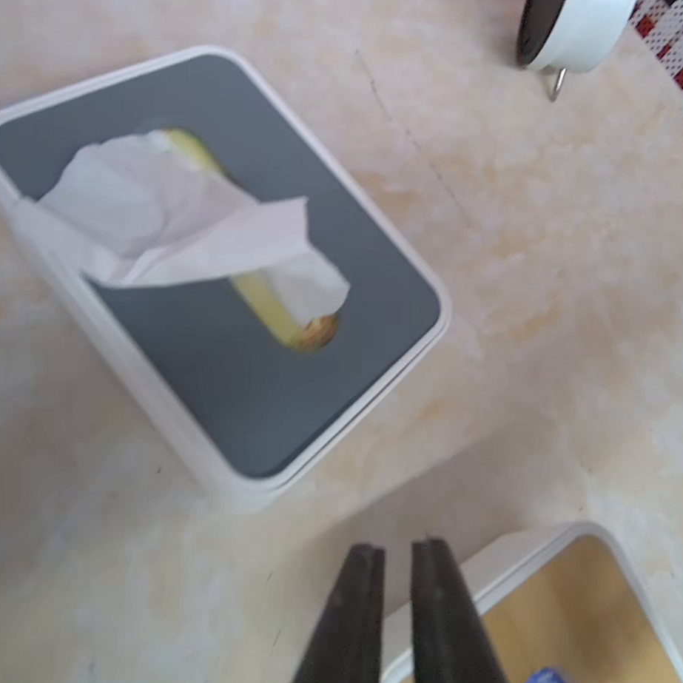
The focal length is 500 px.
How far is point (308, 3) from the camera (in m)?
0.382
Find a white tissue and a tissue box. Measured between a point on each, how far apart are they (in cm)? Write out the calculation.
White tissue: pixel (141, 219), depth ≈ 18.4 cm
Tissue box: pixel (249, 408), depth ≈ 18.3 cm
Gap across the image ≈ 7.6 cm
Depth gap = 18.4 - 18.3 = 0.1 cm
Total distance = √(gap across the image² + depth gap²) = √(7.6² + 0.1²) = 7.6 cm
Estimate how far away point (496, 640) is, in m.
0.179
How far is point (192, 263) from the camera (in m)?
0.157
